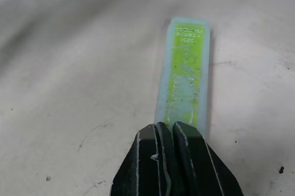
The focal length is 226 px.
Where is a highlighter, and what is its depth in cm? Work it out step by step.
Position in the image: (185, 74)
Edge pixels: (161, 73), (208, 78)
Size in the image = sqrt((208 - 161)^2 + (78 - 73)^2) = 47 px
Physical size ≈ 2.4 cm
Distance = focal length * physical size / size in the image = 226 * 2.4 / 47 = 11.5 cm
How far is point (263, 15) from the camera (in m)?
0.140
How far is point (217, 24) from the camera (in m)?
0.137
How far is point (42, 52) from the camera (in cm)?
13.7
